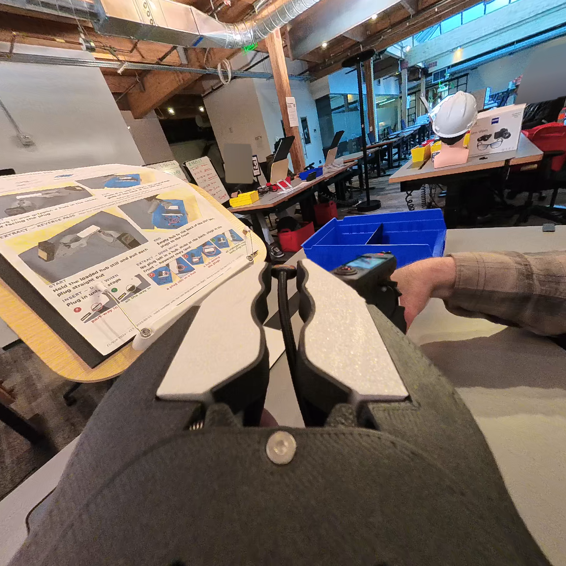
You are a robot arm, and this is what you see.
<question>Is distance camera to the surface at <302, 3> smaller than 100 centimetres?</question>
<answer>no</answer>
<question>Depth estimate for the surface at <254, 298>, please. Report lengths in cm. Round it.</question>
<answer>Around 10 centimetres.</answer>
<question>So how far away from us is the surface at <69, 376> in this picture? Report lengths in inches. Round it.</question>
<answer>The camera is 9 inches from the surface at <69, 376>.</answer>
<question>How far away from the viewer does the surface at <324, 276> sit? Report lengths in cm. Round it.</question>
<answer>11 centimetres from the camera.</answer>
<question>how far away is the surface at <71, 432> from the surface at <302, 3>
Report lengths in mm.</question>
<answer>The distance is about 4929 millimetres.</answer>
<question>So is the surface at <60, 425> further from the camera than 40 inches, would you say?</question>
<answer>yes</answer>
